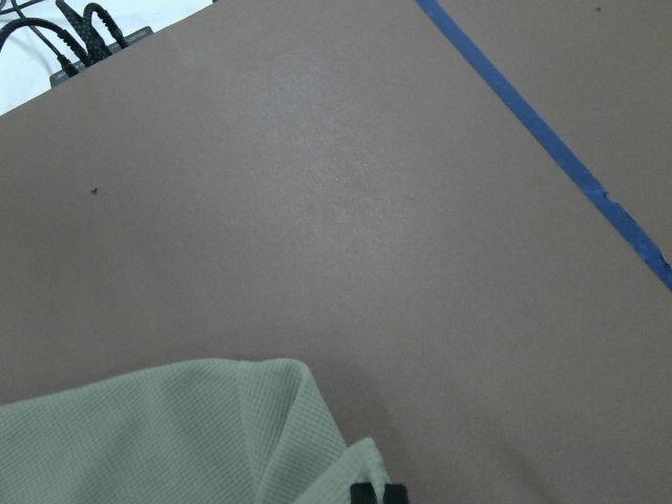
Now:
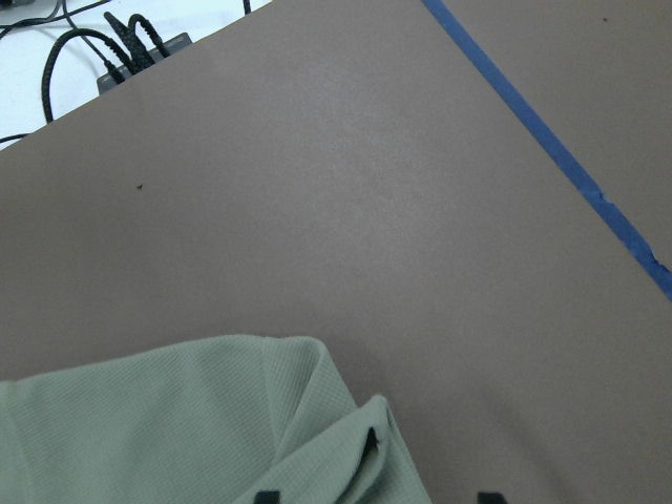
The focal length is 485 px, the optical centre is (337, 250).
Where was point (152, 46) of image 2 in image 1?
[112, 40]
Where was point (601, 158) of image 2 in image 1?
[604, 154]
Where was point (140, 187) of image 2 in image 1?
[94, 191]
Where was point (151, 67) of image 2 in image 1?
[107, 59]
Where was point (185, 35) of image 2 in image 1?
[148, 29]
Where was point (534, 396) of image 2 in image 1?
[546, 419]
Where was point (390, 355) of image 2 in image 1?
[383, 377]
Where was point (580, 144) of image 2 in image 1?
[580, 140]
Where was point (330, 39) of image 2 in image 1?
[306, 29]
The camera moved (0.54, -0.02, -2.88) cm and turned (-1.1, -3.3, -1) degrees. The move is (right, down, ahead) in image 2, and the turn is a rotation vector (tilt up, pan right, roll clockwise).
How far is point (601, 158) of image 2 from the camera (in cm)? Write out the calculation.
In image 1: (604, 154)
Lens distortion: small
With the camera's turn undone = (604, 154) rotated by (1.1, 3.3, 1) degrees = (645, 146)
Parallax in x = 645 − 601 = 44 px
Pixels from centre = 645 − 337 = 308 px
Depth = (focal length × move right − pixels from centre × move ahead) / parallax = (485 × 0.54 − 308 × (-2.88)) / 44 = (261.9 − (-887.04)) / 44 = 1148.94 / 44 = 26.1 cm
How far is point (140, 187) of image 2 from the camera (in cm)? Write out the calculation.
In image 1: (94, 191)
Lens distortion: small
With the camera's turn undone = (94, 191) rotated by (1.1, 3.3, 1) degrees = (129, 179)
Parallax in x = 129 − 140 = -11 px
Pixels from centre = 129 − 337 = -208 px
Depth = (focal length × move right − pixels from centre × move ahead) / parallax = (485 × 0.54 − (-208) × (-2.88)) / (-11) = (261.9 − 599.04) / (-11) = -337.14 / (-11) = 30.6 cm
